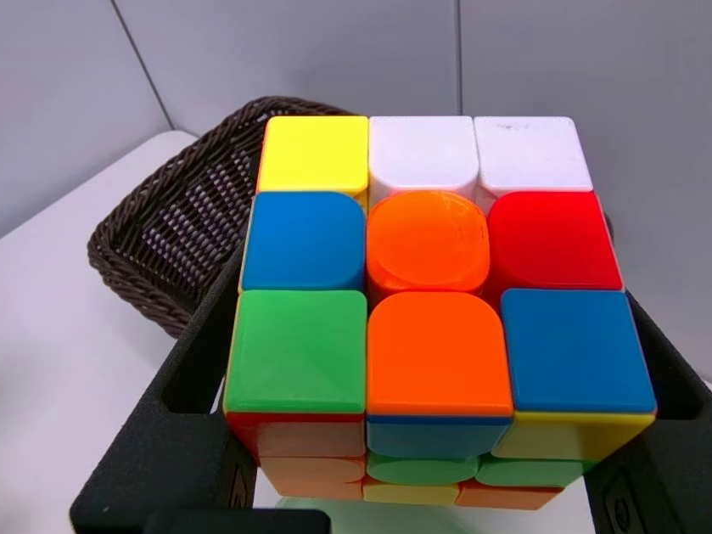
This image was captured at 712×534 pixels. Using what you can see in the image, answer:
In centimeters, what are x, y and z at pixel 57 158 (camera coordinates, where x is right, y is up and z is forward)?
(-31.4, 11.4, 57.9)

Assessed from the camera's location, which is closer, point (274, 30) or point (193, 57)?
point (274, 30)

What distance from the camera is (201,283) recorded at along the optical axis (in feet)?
1.439

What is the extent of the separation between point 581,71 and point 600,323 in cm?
23.9

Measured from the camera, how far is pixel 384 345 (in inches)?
2.91

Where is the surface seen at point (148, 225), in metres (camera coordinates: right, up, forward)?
(-0.149, 0.030, 0.397)

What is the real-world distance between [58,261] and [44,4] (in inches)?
9.20

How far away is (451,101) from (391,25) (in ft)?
0.194

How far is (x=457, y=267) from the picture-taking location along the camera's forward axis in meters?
0.081

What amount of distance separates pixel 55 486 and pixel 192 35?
0.383 m

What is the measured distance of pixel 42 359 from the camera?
43.9 cm

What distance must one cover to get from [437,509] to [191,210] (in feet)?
0.897

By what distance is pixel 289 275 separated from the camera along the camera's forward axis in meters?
0.080

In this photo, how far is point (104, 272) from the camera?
348 millimetres

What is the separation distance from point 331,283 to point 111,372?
395 millimetres

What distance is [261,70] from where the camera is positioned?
1.512ft

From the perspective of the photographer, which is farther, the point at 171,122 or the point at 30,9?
the point at 171,122

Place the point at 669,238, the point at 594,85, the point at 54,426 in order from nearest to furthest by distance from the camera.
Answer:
the point at 594,85, the point at 669,238, the point at 54,426

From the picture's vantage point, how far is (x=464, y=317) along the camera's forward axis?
7.6cm

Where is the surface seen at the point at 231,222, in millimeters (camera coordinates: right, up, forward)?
(-102, 37, 450)

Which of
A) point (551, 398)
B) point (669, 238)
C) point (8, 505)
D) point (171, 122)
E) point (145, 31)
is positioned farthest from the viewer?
point (171, 122)

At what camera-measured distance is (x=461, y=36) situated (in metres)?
0.311

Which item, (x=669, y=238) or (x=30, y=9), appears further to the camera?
(x=30, y=9)
